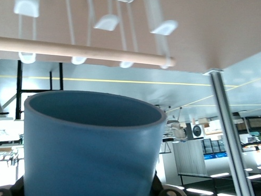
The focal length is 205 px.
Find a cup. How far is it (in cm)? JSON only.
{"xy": [89, 156], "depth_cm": 7.9}
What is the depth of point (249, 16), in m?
0.486
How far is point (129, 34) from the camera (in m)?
0.505
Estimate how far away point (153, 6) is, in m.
0.310
